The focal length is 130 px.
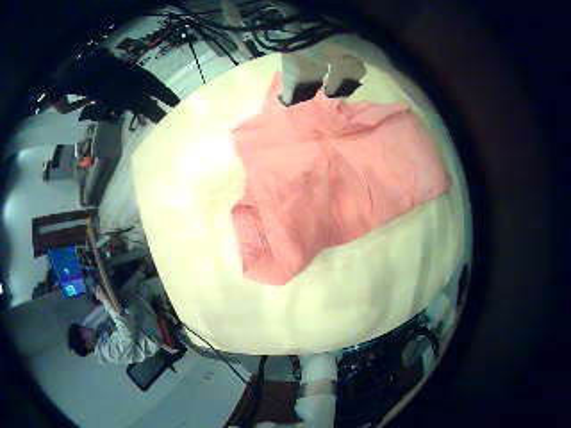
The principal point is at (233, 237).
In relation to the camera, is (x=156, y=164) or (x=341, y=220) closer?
(x=341, y=220)

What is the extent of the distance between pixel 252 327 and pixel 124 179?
8.881ft

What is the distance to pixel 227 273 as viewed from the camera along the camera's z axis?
0.29m

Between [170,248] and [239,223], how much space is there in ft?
0.76

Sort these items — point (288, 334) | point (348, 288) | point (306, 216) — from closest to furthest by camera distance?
point (306, 216) < point (348, 288) < point (288, 334)

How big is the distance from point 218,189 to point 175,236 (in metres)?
0.17

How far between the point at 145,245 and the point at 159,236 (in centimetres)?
162.2

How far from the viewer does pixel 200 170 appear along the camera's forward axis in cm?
27.0

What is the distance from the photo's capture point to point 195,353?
161.5 cm

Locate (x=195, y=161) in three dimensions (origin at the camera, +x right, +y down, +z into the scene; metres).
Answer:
(-0.087, -0.173, 0.272)

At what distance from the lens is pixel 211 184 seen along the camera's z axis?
266 millimetres

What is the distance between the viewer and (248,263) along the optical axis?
0.19 metres

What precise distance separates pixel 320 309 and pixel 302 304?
0.04 m

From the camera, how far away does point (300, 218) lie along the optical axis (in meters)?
0.12

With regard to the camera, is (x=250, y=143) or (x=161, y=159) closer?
(x=250, y=143)

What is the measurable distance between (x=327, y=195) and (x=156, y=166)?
1.383ft

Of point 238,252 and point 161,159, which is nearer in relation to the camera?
point 238,252

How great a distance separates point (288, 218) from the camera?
12.5cm

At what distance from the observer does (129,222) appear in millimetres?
1816

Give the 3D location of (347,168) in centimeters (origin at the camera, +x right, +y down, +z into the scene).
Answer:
(16.5, -10.0, 14.2)

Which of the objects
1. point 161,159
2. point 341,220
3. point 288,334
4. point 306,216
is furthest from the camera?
point 161,159

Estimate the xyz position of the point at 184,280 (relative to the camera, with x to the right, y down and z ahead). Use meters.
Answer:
(-0.138, 0.124, 0.354)

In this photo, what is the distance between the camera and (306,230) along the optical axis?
12.5 cm
